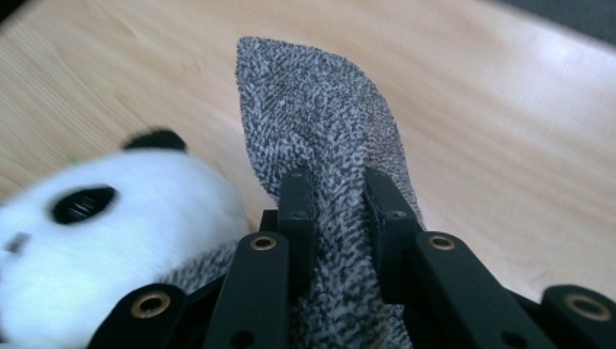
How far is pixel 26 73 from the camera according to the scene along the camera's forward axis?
29.2 cm

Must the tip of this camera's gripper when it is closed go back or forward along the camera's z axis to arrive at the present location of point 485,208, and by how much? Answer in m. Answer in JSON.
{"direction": "forward", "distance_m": 0.100}

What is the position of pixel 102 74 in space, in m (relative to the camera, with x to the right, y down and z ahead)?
(-0.185, -0.089, 0.282)

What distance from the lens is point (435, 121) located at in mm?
237

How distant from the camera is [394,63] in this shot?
257 millimetres

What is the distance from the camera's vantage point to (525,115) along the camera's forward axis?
23.1cm

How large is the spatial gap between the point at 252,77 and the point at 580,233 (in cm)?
22.6

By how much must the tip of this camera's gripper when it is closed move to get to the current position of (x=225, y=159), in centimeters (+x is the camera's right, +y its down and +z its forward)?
(-7.1, -1.8, 13.1)

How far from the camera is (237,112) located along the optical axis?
25.7 centimetres

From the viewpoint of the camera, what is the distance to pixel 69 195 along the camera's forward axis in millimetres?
126

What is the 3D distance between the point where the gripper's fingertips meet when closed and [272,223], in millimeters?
35

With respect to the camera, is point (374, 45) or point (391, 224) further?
point (374, 45)

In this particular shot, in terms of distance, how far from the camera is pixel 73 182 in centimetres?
13.1

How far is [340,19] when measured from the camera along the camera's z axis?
0.909ft

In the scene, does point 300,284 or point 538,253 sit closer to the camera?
point 300,284

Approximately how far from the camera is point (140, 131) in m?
0.259

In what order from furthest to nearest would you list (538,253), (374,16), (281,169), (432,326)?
(374,16) > (538,253) > (281,169) > (432,326)

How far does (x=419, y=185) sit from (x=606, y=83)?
16.3 centimetres

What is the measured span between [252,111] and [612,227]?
0.241 m

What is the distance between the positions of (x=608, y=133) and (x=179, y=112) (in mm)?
321

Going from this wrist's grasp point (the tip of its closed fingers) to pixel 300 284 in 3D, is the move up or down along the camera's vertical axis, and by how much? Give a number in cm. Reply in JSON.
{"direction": "down", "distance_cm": 2.0}

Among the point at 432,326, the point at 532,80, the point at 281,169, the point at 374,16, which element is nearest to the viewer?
the point at 432,326

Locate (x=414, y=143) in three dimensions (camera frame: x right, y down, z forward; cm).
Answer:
(7.9, -2.3, 23.3)

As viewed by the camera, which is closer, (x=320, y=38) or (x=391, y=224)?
(x=391, y=224)

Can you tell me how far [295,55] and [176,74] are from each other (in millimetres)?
184

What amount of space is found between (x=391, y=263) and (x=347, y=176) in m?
0.025

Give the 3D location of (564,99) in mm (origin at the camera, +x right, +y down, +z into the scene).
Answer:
(191, -55, 232)
